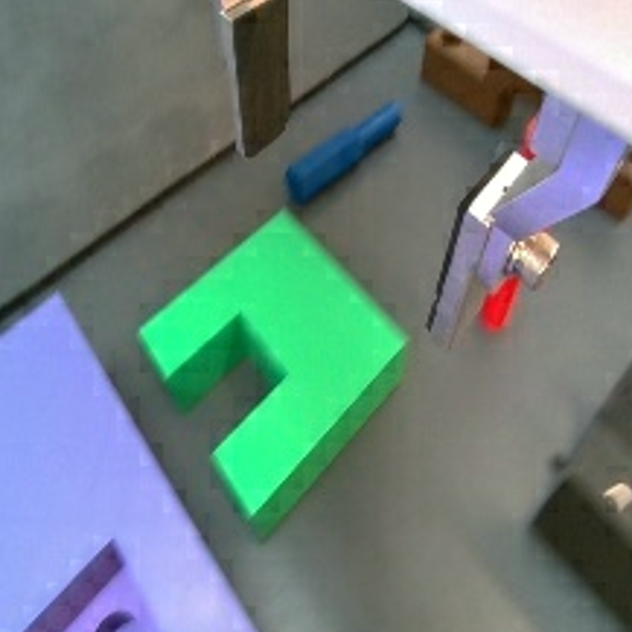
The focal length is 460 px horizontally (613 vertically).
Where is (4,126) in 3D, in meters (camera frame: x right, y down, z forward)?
(-0.189, -0.086, 0.273)

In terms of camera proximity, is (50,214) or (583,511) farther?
(50,214)

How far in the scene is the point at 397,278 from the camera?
291 mm

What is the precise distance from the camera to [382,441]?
0.240m

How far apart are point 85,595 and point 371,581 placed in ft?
0.389

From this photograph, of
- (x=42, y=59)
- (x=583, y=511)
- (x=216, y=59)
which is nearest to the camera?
(x=583, y=511)

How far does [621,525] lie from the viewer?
170 mm

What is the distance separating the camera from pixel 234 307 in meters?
0.245

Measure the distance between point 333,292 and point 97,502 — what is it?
0.442 feet

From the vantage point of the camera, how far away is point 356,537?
21.8 cm

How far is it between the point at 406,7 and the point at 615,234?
246 mm

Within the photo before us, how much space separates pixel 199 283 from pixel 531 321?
0.643 feet

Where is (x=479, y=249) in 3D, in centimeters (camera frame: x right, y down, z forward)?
(4.1, -1.3, 11.3)

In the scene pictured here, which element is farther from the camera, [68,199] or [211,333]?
[68,199]

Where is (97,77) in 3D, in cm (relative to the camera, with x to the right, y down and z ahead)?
(-14.4, -11.8, 29.7)

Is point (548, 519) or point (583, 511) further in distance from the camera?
point (548, 519)

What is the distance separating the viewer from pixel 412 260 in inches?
11.68

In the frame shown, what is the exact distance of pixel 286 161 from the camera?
345mm

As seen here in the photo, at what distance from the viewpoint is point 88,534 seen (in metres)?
0.168

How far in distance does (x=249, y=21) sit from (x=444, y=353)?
0.608 ft

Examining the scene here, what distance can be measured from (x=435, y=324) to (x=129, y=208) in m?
0.246

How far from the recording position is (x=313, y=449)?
209 mm

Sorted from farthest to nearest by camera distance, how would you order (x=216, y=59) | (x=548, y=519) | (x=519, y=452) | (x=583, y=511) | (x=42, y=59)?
1. (x=216, y=59)
2. (x=42, y=59)
3. (x=519, y=452)
4. (x=548, y=519)
5. (x=583, y=511)
